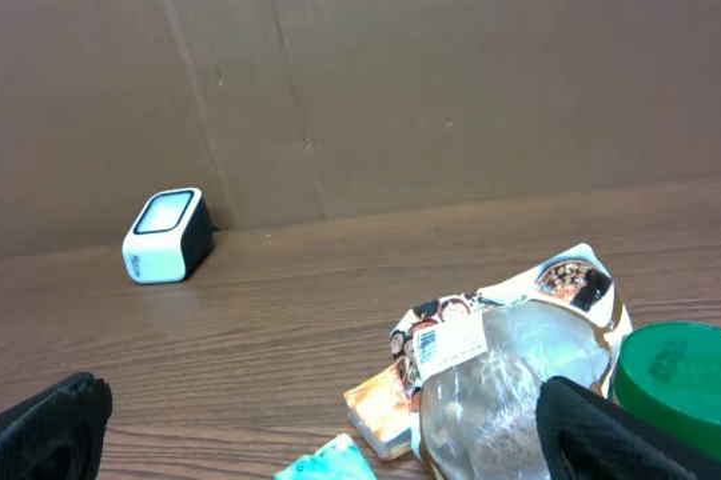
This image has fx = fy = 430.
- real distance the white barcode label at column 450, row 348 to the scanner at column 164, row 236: 41.3 cm.
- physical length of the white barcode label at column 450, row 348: 4.7 cm.
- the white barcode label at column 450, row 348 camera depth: 26.1 cm.
